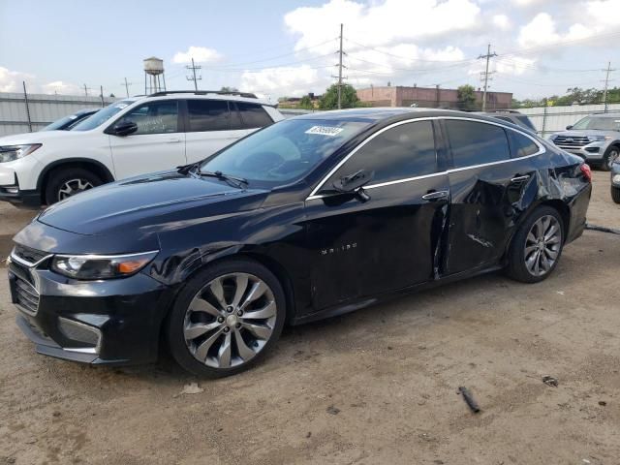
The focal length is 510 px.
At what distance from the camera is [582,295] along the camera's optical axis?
4621 mm

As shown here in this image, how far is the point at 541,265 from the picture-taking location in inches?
192

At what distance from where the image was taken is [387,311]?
13.9 ft

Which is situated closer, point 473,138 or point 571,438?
point 571,438

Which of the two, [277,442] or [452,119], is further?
[452,119]

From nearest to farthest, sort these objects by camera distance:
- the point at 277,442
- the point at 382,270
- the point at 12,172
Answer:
the point at 277,442 → the point at 382,270 → the point at 12,172

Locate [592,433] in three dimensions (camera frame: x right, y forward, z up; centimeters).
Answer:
(146, 265, -104)

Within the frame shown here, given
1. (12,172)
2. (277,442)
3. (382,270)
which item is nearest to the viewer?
(277,442)

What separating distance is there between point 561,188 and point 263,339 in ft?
10.7

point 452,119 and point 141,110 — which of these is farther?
point 141,110

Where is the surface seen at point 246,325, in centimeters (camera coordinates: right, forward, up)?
(-39, 317, -58)

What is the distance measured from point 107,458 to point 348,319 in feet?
6.86

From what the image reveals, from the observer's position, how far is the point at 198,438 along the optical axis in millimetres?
2615

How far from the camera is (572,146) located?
1612 centimetres

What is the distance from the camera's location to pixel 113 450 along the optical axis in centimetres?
253

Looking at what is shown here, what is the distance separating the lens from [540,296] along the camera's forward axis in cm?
458

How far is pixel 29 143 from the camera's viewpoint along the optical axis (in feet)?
22.9

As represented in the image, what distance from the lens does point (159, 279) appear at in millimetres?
2809

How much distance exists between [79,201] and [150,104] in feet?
15.3

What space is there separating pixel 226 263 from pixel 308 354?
948 mm

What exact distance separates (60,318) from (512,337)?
3.03 meters

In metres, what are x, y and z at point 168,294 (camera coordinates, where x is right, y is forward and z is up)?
(-0.79, 2.84, -0.34)

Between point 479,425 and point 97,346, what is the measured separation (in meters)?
2.11
